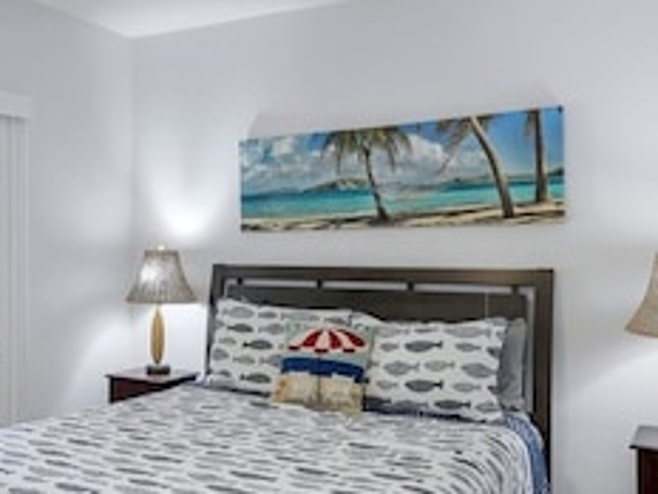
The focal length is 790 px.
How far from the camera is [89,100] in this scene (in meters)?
4.15

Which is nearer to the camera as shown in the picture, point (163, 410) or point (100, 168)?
point (163, 410)

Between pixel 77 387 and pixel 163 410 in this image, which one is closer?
pixel 163 410

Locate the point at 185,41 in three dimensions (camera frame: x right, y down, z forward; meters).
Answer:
(-0.82, -1.14, 4.35)

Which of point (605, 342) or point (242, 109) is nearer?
point (605, 342)

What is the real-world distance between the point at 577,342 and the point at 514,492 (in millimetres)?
938

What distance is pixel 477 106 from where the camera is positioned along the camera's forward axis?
12.2 feet

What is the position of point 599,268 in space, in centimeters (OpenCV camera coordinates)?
(105, 9, 351)

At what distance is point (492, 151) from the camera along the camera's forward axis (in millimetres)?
3652

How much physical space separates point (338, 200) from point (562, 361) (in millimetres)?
1215

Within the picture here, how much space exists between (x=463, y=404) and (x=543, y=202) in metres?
0.96

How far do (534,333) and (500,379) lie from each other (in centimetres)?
28

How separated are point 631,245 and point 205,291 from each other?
2018 mm

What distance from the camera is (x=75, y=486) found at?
6.60 feet

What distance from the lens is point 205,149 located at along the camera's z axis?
429 cm

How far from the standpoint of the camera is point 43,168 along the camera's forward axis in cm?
384

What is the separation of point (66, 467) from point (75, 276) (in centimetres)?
203

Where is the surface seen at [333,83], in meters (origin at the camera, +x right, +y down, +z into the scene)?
(-0.01, -0.80, 4.00)

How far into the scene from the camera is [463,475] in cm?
245

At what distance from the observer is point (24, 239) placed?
12.2ft

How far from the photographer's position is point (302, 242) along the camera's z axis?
4044 millimetres
